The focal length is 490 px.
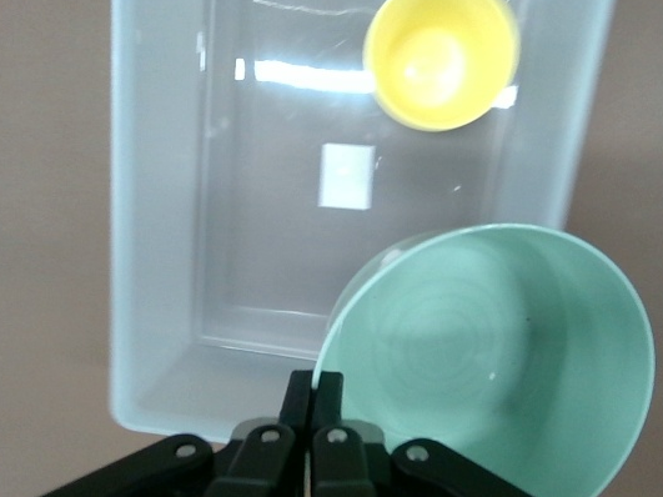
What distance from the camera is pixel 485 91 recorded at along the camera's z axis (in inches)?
10.34

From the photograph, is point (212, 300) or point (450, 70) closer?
point (450, 70)

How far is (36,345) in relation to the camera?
1.351 feet

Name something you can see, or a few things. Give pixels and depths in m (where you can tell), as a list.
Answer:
- clear plastic bin (154, 177)
- small plain yellow cup (438, 50): 0.317 m
- small white label (346, 175): 0.350 m

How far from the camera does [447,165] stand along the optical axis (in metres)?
0.342

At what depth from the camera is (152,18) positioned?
27.4 cm

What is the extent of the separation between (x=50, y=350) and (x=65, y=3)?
0.893ft

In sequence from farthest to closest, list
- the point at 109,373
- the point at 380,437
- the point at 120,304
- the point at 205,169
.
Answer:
the point at 109,373 > the point at 205,169 > the point at 120,304 > the point at 380,437

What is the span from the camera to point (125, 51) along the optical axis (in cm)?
25.1

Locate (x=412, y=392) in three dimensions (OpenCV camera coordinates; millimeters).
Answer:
(35, 62, 209)

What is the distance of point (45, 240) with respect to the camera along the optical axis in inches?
15.21

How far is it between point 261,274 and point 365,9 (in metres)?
0.204

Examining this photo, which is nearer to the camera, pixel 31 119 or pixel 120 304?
pixel 120 304

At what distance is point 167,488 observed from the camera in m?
0.104

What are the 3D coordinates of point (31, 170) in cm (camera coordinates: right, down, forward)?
(-22.9, -6.0, 37.2)

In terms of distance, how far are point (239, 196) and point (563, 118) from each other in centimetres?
22.4

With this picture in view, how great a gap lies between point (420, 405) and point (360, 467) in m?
0.113

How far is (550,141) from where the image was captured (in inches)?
10.58
